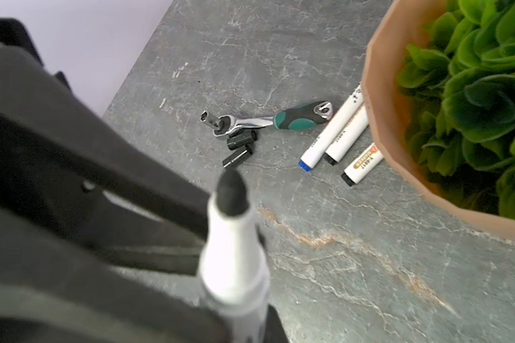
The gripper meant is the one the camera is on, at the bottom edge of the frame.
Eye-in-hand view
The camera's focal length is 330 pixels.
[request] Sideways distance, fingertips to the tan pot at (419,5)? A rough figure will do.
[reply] From here, 4 in to the right.
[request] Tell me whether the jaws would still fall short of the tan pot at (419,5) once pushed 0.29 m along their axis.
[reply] No.
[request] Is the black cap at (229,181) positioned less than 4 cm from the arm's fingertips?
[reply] No.
